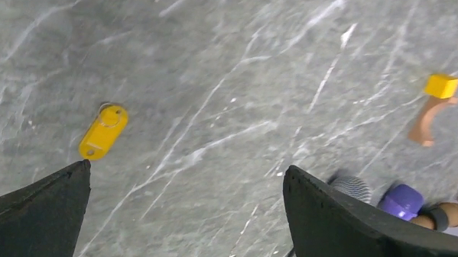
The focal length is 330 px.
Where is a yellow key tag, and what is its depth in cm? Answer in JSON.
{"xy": [108, 124], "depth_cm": 24.5}
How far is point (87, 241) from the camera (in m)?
0.294
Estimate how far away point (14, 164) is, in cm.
23.2
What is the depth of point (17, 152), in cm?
22.9
